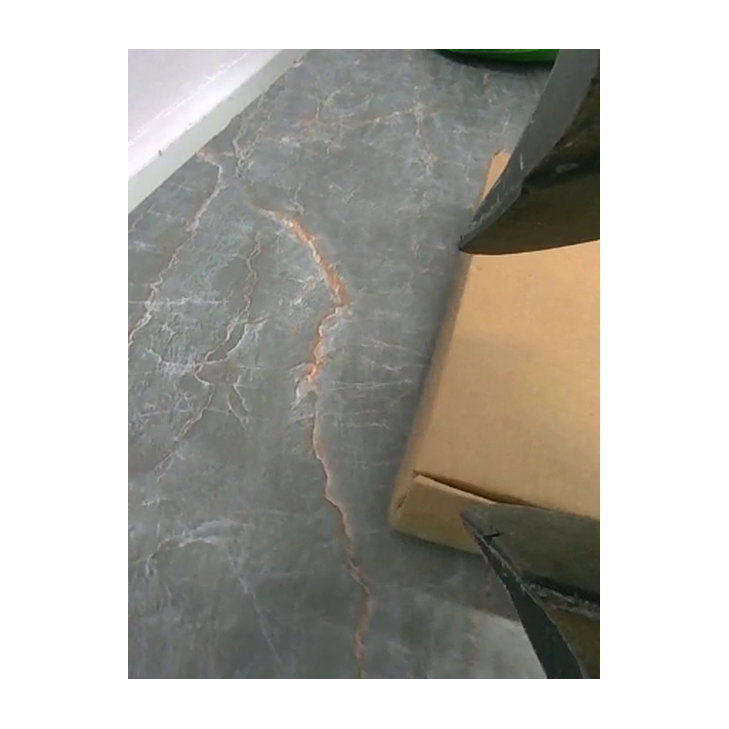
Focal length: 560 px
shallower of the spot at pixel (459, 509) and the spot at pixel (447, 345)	The spot at pixel (459, 509)
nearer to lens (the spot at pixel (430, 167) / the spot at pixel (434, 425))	The spot at pixel (434, 425)
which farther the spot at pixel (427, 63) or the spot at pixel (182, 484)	The spot at pixel (427, 63)
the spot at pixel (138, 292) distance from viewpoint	242 mm
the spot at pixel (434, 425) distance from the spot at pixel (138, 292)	147 mm
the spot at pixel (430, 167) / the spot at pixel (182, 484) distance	234 mm
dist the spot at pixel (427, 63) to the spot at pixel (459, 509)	389 mm
